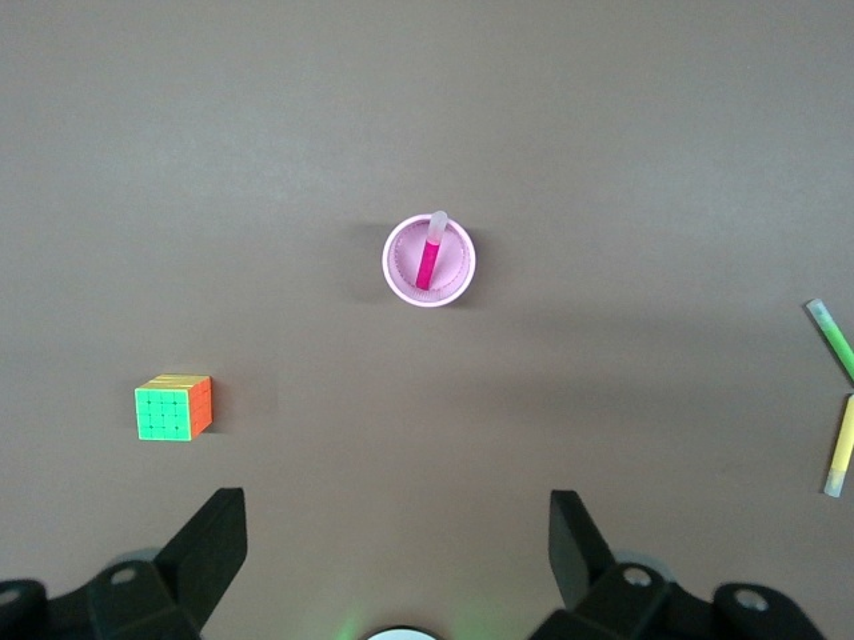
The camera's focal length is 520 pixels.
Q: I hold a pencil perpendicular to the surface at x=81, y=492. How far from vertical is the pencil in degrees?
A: 0°.
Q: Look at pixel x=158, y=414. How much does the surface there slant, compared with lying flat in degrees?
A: 1°.
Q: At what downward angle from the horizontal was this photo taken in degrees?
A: 81°.
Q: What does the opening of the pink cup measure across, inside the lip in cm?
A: 8 centimeters.
